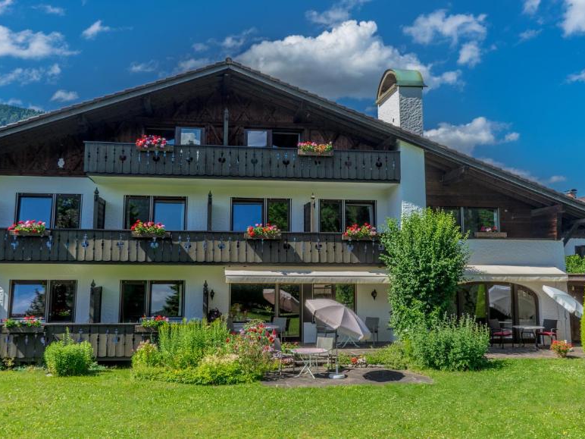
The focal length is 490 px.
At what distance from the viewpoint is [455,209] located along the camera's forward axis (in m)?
20.5

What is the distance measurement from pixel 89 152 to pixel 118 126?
2.19 m

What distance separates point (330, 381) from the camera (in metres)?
12.9

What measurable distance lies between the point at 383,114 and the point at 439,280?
10467mm

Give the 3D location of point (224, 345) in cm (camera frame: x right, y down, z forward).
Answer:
(-198, 368, 1421)

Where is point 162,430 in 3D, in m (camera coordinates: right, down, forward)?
(-2.44, 3.96, 9.12)

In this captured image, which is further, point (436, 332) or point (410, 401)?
point (436, 332)

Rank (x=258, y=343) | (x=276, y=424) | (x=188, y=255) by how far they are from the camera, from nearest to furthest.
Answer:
(x=276, y=424) < (x=258, y=343) < (x=188, y=255)

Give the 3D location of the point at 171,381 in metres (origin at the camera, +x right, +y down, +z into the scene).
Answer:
(-3.18, 4.26, 12.76)

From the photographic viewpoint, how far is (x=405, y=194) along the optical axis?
1930 cm

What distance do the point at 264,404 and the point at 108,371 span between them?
6144 millimetres

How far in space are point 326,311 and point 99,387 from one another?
245 inches

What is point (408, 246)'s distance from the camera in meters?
16.9

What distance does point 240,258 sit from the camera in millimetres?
17949

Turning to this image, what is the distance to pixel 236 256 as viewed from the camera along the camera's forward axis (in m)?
17.9

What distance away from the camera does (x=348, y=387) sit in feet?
40.0

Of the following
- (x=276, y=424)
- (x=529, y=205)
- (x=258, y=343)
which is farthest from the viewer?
(x=529, y=205)

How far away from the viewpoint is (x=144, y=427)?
365 inches

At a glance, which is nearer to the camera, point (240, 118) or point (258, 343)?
point (258, 343)

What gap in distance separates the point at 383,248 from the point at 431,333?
180 inches

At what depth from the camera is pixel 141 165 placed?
59.0ft

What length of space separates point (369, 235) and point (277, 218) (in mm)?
3893
